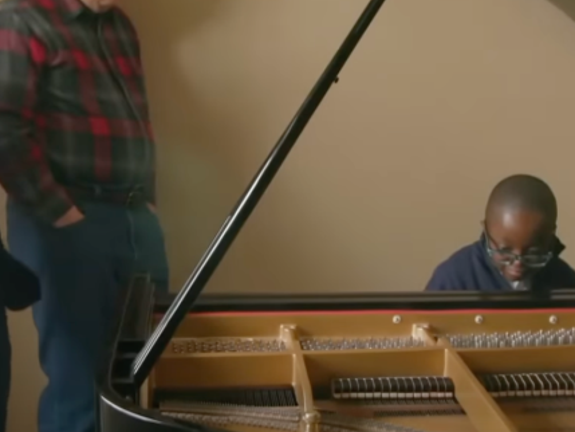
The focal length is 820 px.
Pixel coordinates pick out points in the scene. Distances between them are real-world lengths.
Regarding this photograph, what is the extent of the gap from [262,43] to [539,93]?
0.77 metres

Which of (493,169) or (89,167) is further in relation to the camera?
(493,169)

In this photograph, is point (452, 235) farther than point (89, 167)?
Yes

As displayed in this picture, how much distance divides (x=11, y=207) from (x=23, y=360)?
1.59 ft

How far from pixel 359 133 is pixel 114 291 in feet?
2.47

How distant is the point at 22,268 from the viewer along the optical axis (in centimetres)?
170

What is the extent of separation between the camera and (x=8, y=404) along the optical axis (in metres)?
2.04

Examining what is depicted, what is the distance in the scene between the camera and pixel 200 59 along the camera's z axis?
2049 millimetres

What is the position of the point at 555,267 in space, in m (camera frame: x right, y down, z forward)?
(0.60, 0.11, 1.83)

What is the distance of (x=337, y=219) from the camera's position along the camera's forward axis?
7.29ft

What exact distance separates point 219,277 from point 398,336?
36.4 inches

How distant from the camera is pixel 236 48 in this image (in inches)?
81.0

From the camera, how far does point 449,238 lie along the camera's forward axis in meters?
2.28

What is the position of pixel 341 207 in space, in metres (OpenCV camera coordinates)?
(0.15, -0.02, 2.22)

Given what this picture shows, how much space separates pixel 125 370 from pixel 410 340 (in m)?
0.48

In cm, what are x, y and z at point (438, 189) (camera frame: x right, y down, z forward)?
(42, -7, 224)

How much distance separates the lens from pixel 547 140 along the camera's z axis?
2245 millimetres

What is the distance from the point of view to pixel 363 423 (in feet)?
3.91

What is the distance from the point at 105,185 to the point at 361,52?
75 centimetres

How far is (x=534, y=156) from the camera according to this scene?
225cm
